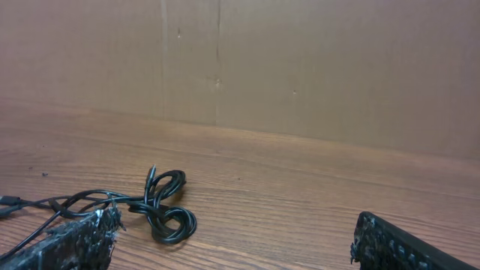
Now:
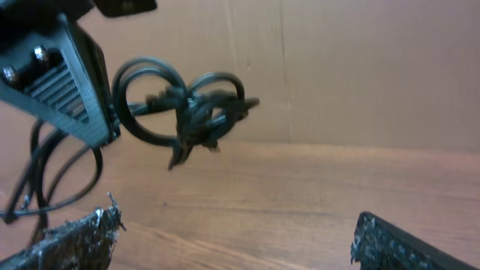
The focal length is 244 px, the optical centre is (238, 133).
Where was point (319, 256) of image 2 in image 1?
[229, 232]
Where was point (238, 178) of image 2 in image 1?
[151, 153]
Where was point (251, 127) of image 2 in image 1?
[175, 105]
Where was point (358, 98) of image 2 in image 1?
[286, 84]
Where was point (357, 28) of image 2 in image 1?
[292, 12]
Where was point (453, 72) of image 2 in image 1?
[368, 70]
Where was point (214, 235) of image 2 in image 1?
hidden
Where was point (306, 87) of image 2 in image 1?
[238, 66]
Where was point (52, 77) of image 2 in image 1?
out of view
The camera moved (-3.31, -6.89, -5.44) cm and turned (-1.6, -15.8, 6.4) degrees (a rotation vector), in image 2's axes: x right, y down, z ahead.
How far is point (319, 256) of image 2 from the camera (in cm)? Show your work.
Same point in image 1: (229, 232)
Lens distortion: small
With the camera's turn undone = (229, 232) rotated by (1.6, 15.8, -6.4) degrees = (308, 224)
Parallax in y = 224 - 256 = -32 px
Pixels from centre = 224 - 133 = 91 px
Depth = (focal length × move down - pixels from centre × move ahead) / parallax = (244 × (-6.89) - 91 × (-5.44)) / (-32) = (-1681.16 - (-495.04)) / (-32) = -1186.12 / (-32) = 37.1 cm
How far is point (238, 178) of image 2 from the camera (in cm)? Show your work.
Same point in image 1: (151, 153)
Lens distortion: small
With the camera's turn undone = (151, 153) rotated by (1.6, 15.8, -6.4) degrees = (224, 151)
Parallax in y = 151 - 178 = -27 px
Pixels from centre = 151 - 133 = 18 px
Depth = (focal length × move down - pixels from centre × move ahead) / parallax = (244 × (-6.89) - 18 × (-5.44)) / (-27) = (-1681.16 - (-97.92)) / (-27) = -1583.24 / (-27) = 58.6 cm
